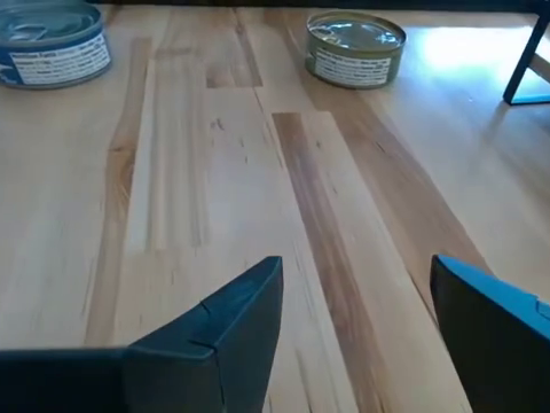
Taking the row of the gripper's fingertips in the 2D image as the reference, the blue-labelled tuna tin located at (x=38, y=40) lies above it.
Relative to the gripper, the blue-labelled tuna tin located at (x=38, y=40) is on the left.
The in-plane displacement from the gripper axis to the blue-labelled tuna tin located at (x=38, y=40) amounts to 19.6 cm left and 7.3 cm up.
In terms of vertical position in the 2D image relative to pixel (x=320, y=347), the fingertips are further up.
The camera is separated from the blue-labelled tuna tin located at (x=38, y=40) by 23.6 cm.
